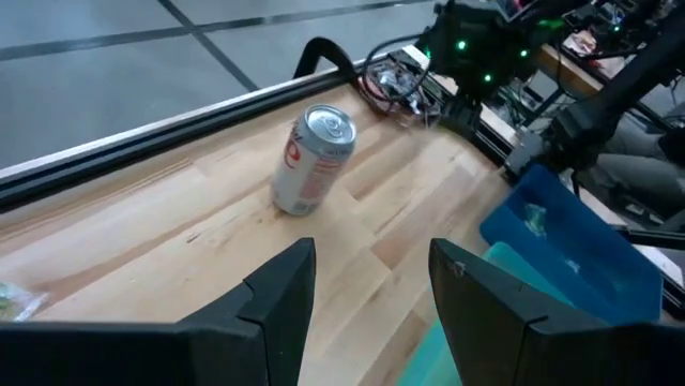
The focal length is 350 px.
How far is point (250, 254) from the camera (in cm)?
36.2
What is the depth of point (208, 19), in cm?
213.6
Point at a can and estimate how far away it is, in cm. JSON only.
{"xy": [319, 145], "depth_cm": 32.8}
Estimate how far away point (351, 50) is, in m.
2.639
